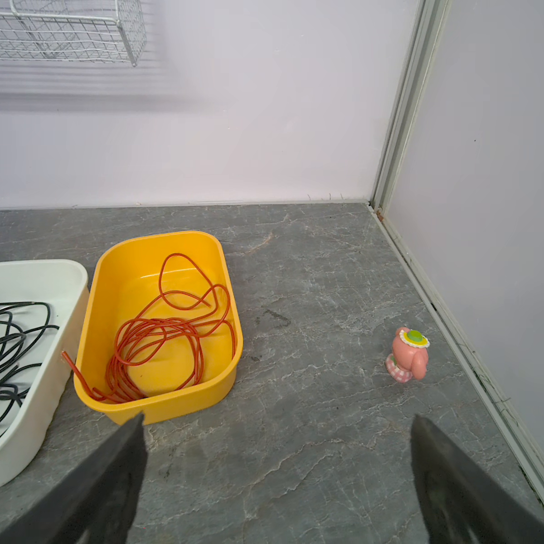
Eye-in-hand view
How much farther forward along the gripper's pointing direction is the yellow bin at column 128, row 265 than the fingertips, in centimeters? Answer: 33.8 centimeters
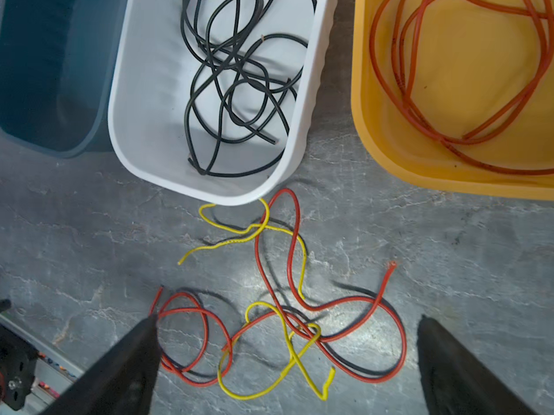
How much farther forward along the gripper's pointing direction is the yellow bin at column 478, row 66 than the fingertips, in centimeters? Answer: 15.4 centimeters
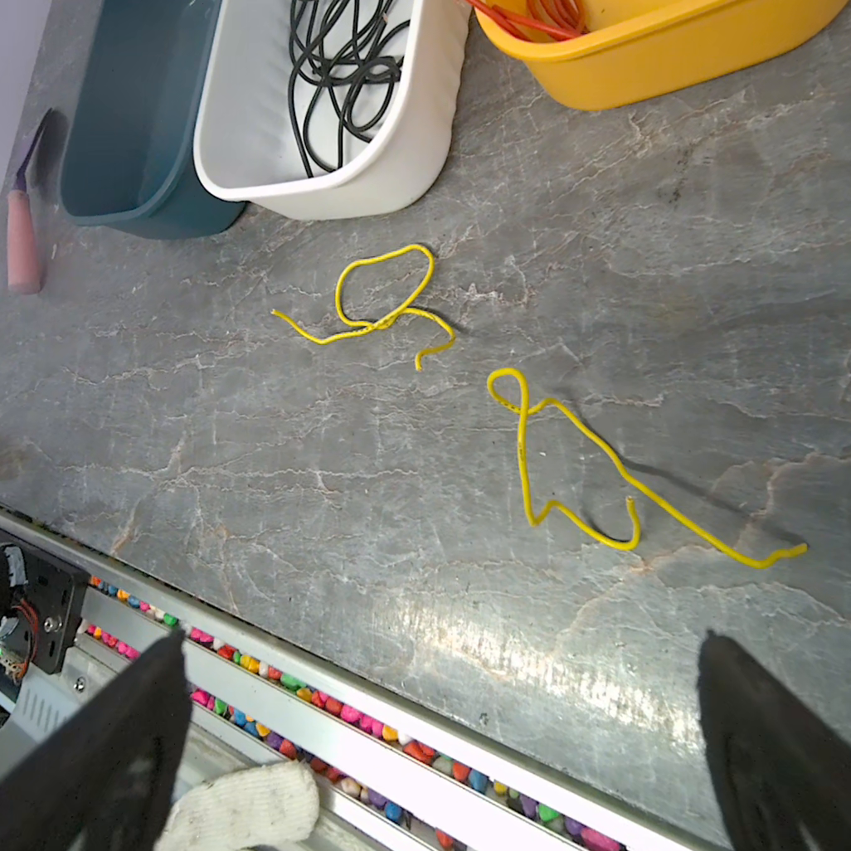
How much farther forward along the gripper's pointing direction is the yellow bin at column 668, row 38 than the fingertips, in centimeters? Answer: 18.5 centimeters
